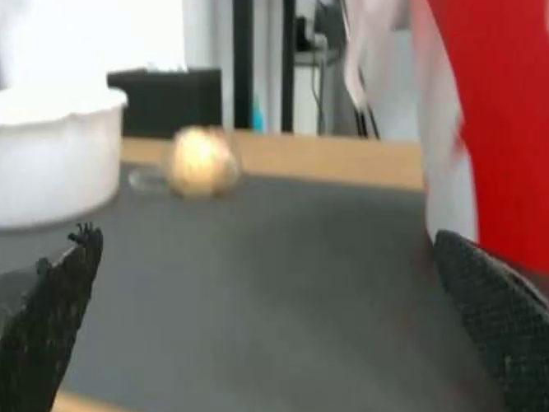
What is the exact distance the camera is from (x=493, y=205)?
8.12 inches

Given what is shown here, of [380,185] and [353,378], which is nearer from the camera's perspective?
[353,378]

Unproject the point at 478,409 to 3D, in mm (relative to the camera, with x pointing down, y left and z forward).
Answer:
(90, -119, 240)

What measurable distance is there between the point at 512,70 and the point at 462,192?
5.6cm

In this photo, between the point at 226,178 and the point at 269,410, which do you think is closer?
the point at 269,410

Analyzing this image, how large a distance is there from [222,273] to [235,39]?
27.68 inches

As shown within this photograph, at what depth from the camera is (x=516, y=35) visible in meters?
0.183

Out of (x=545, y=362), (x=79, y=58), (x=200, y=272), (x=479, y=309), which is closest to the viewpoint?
(x=545, y=362)

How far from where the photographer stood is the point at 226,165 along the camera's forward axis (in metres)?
0.498

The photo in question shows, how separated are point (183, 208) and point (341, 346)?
26.7cm

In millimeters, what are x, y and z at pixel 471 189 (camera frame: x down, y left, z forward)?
(-6, -102, 220)

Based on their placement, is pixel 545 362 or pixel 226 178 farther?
pixel 226 178

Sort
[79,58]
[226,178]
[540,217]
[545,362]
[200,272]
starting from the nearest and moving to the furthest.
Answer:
1. [545,362]
2. [540,217]
3. [200,272]
4. [226,178]
5. [79,58]

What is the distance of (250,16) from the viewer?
0.961m

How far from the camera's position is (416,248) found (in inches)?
15.73

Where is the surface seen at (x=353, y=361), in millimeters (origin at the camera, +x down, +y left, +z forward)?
(78, -52, 267)

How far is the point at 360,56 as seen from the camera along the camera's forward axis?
0.836 ft

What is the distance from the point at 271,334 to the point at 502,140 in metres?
0.169

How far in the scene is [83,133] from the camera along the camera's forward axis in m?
0.416

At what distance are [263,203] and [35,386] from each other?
0.417 meters

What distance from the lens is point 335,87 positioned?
7.980 ft

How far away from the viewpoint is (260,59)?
4.391 feet

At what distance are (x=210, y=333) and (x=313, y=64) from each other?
171.5 centimetres
